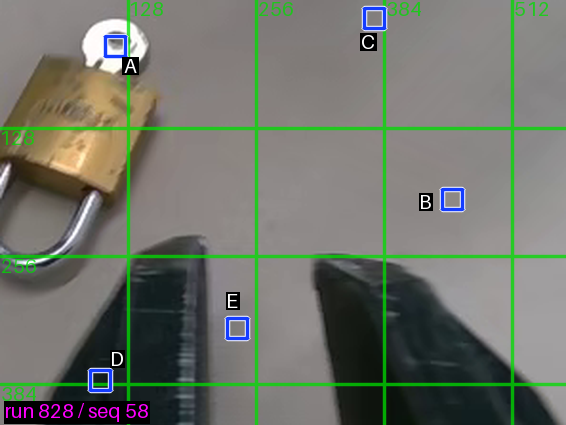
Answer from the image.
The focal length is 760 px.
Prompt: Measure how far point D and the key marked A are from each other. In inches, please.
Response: 3.6 inches

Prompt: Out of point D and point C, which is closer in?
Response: Point D

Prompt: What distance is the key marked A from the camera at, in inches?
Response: 5.7 inches

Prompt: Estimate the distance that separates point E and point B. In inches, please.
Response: 1.8 inches

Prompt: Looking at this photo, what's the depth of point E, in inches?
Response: 4.8 inches

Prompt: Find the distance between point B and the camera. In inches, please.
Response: 5.5 inches

